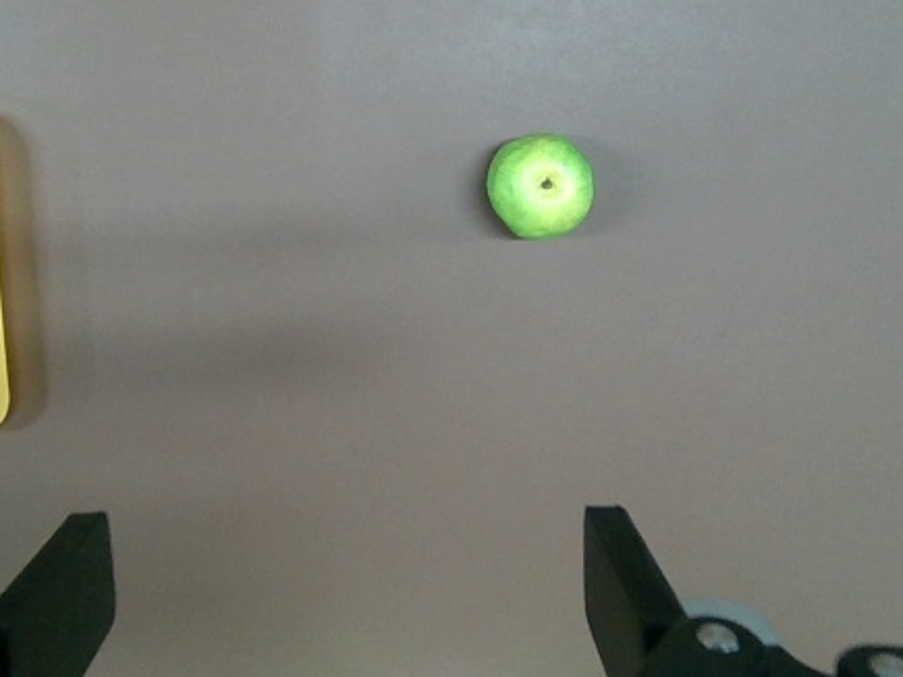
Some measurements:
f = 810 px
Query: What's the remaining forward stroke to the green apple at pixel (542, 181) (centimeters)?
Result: 41.3 cm
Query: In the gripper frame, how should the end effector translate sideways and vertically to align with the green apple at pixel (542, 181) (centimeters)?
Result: 11.5 cm right, 4.8 cm up
